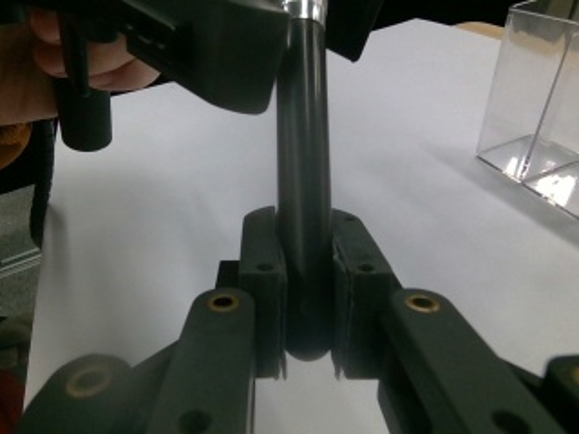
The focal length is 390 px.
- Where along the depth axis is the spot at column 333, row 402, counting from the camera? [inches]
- 6.7 in.
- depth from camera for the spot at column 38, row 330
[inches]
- 8.3 in.
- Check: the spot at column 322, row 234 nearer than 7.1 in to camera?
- Yes.
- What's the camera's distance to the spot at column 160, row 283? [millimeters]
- 229 mm.
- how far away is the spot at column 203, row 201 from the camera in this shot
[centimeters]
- 28.6 cm.
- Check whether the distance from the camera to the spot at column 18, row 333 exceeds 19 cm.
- Yes.
